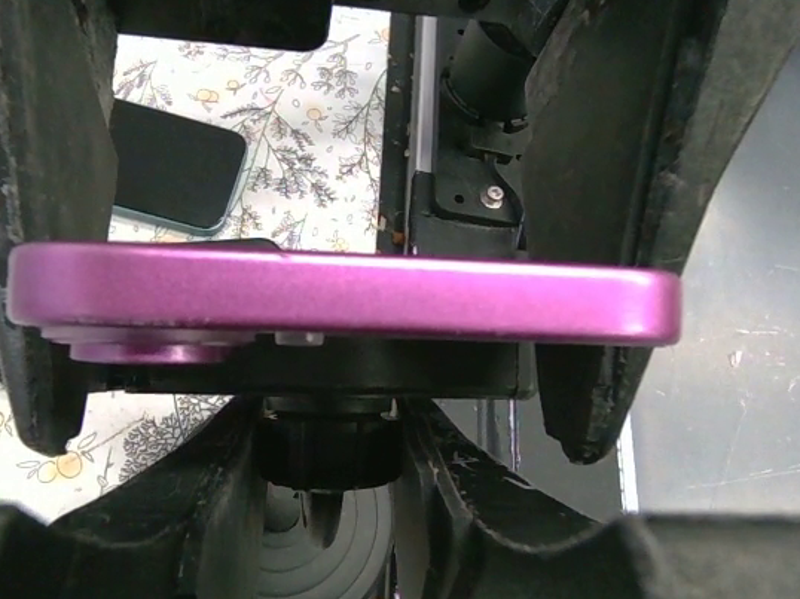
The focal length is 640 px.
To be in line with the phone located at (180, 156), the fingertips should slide 3.7 in to the left.
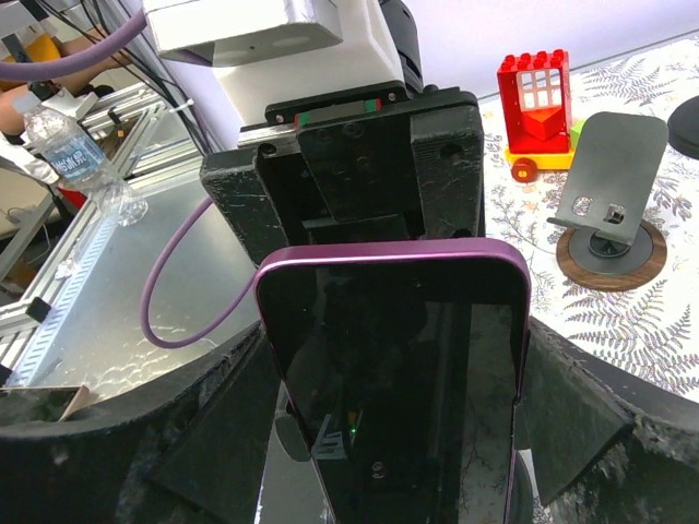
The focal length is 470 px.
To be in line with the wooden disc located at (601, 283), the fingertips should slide 6.9 in to the right.
